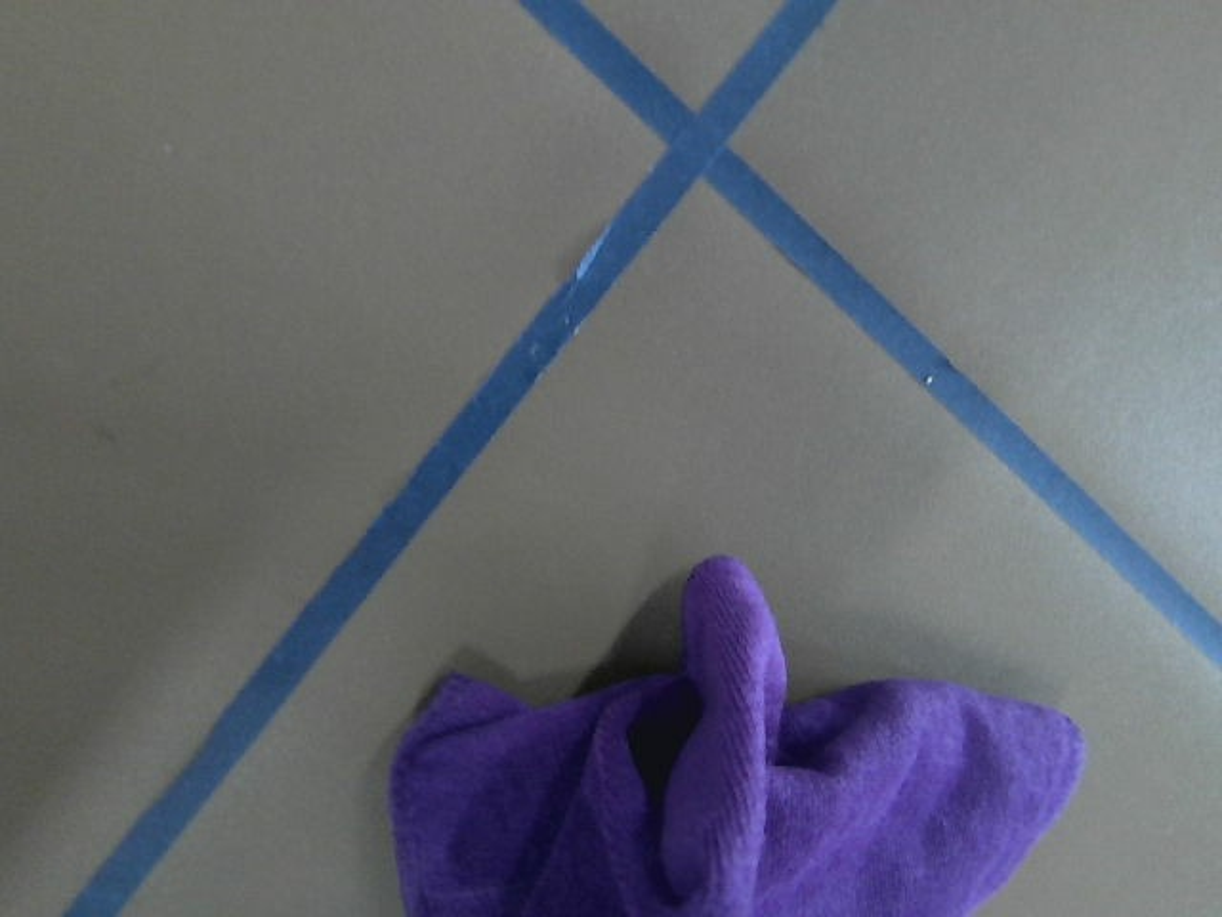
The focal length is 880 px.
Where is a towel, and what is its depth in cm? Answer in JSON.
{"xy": [913, 831], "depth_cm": 21.8}
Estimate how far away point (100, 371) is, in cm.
19.3
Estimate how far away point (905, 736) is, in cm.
21.8
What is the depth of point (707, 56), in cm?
21.5
